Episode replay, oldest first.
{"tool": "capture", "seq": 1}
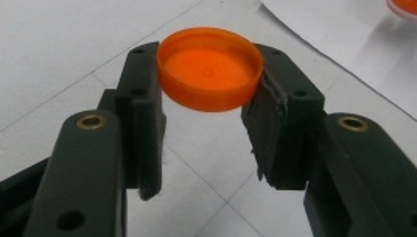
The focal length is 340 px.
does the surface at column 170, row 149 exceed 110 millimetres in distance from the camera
Yes
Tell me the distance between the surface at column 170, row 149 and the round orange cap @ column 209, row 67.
58 millimetres
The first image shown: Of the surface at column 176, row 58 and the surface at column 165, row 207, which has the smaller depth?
The surface at column 176, row 58
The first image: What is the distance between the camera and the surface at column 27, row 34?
170 millimetres
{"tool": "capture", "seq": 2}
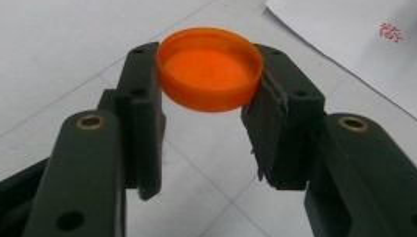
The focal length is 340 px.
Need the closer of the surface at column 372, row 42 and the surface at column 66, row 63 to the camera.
The surface at column 66, row 63
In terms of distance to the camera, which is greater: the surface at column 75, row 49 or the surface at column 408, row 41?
The surface at column 408, row 41
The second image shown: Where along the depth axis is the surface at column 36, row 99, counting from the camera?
154 millimetres
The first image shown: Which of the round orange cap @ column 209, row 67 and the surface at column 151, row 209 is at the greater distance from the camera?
The surface at column 151, row 209
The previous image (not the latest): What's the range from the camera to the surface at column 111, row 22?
185 millimetres
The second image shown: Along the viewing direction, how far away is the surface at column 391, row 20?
228 millimetres
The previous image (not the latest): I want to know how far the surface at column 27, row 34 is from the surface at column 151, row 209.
115 millimetres
